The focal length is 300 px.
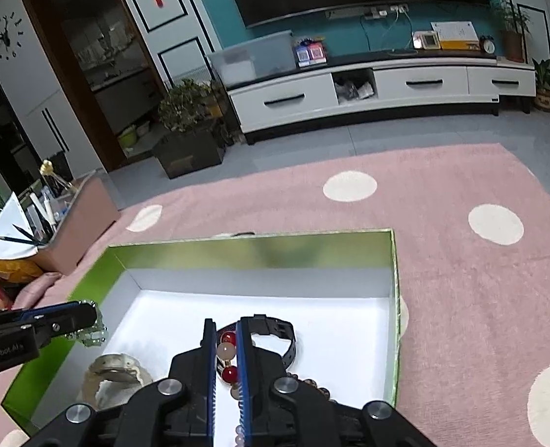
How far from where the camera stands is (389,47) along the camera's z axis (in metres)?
1.597

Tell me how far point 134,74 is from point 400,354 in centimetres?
382.8

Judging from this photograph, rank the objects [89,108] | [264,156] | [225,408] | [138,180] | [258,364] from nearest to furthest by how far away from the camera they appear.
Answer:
[258,364] < [225,408] < [264,156] < [138,180] < [89,108]

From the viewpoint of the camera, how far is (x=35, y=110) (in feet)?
6.599

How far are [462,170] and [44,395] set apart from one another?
1.780 ft

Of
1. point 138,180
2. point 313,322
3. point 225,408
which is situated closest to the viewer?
point 225,408

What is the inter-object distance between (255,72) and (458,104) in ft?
4.014

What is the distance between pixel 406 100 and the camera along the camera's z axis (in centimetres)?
151.0

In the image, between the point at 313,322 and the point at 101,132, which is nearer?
the point at 313,322

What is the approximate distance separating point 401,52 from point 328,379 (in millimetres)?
1845

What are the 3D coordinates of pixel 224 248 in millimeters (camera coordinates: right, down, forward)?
(-41, 20, 243)

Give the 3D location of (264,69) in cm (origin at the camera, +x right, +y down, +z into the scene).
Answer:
(-3.0, -87.3, 155.1)

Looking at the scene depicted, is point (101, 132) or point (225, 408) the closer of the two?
point (225, 408)

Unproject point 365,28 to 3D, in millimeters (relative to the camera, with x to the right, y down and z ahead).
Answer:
(609, -1222, 1544)

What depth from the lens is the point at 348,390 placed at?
7.13 inches

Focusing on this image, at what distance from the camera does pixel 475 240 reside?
0.842ft

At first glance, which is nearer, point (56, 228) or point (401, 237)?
point (401, 237)

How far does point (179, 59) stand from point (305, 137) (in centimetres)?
100.4

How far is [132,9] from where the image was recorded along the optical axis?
1511mm

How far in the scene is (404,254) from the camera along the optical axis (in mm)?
271

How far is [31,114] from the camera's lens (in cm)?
203.3

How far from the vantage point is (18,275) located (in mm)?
372

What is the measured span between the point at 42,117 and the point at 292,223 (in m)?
2.911
